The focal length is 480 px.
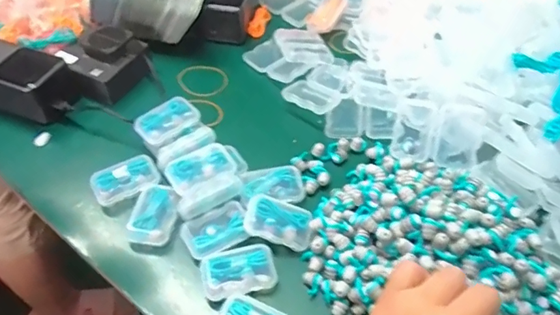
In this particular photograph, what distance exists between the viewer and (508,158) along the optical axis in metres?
0.38

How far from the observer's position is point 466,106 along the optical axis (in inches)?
16.24

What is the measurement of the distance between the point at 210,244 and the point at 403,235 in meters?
0.15

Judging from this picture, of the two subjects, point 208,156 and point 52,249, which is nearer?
point 208,156

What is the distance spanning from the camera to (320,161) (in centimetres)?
44.3

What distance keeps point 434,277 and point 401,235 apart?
0.162 feet

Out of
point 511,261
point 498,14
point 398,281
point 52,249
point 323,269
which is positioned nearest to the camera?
point 398,281

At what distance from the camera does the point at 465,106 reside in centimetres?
41.3

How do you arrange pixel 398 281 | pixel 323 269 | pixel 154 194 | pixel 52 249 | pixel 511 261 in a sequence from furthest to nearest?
pixel 52 249
pixel 154 194
pixel 323 269
pixel 511 261
pixel 398 281

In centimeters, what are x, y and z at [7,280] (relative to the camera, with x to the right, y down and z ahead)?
(-52.0, 23.6, 92.2)

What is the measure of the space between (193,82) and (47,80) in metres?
0.14

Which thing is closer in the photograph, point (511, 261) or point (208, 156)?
point (511, 261)

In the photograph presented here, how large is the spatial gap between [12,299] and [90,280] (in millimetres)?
287

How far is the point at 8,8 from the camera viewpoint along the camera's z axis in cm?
59.0

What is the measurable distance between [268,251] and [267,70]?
0.23m

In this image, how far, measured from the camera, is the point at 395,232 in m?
0.34

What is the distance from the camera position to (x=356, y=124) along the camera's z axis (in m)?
0.47

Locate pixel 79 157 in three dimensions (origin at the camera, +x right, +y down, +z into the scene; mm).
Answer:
(-193, 0, 463)

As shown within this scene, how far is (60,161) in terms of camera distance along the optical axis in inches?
18.29

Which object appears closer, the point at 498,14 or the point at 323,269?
the point at 323,269

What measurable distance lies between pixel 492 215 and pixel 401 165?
94mm

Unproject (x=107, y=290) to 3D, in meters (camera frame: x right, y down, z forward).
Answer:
(-0.367, 0.284, 1.024)

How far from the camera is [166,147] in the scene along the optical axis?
42.0 cm
